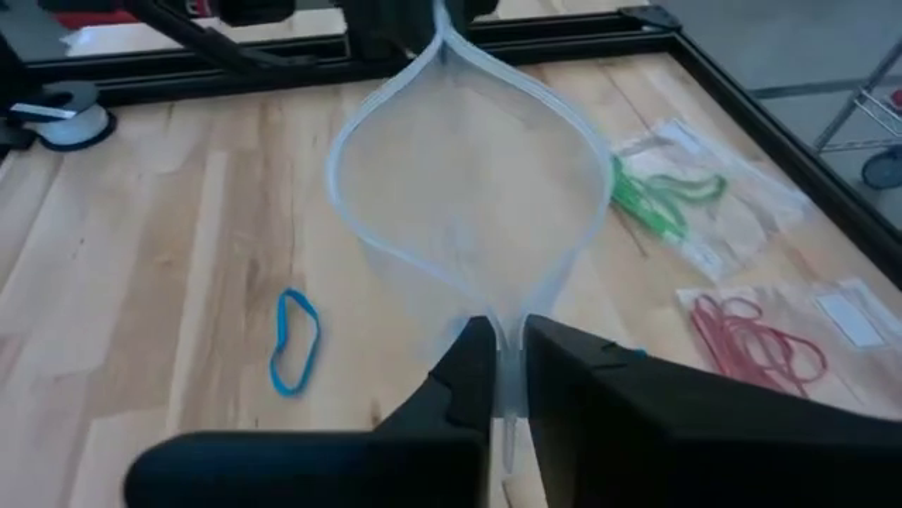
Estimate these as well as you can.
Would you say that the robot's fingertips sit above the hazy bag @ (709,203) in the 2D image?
no

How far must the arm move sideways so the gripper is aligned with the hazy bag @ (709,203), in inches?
right: 9 in

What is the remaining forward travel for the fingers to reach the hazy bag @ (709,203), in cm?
30 cm

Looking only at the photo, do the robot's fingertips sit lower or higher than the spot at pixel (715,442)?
higher

